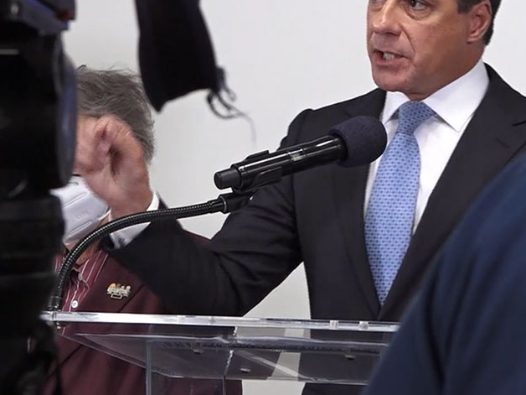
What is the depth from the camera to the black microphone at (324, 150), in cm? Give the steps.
Edges: (217, 187), (386, 131)
Physical size across the line of sight ≈ 18.0 cm
Apparent size = √((386 - 217)² + (187 - 131)²) = 178 px
Focal length ≈ 3110 px
Distance from the camera = focal length · physical size / apparent size = 3110 · 18.0 / 178 = 314.5 cm
